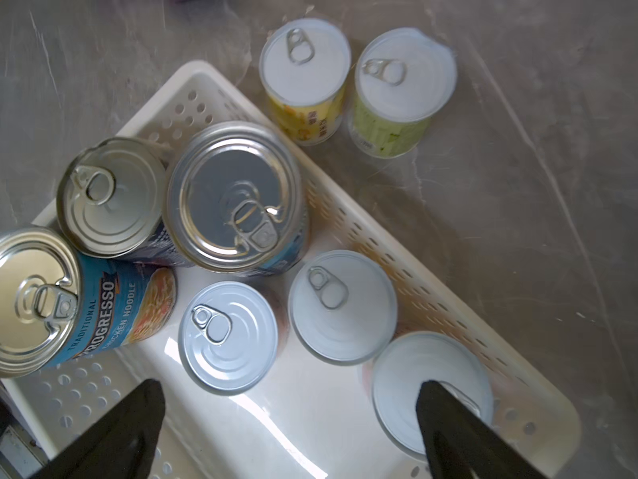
Input: Looking down the gripper's axis, how far ahead of the tips is the tall silver-topped can at column 235, row 220? (in inches) Just the number.
Output: 3.2
Input: What advance is still needed to bring the fingertips level with the blue-labelled can at column 47, row 305? (in inches) Just the number.
Output: 2.6
Input: Tell me the horizontal and vertical moves to align the end effector with the green can at column 406, row 74. (in inches)
Output: 3.6 to the right, then 4.0 up
Input: How far to the left or right of where the gripper is pointing is the blue-labelled can at column 47, row 305? (in inches)
Output: 5.7 to the left
Input: In which lateral direction, left or right, does the tall silver-topped can at column 235, row 220 sit relative to the gripper?
Output: left
Input: The green can at column 406, row 74: still ahead of the fingertips after they advance 3 in in the direction they face? (yes/no)
Output: Yes
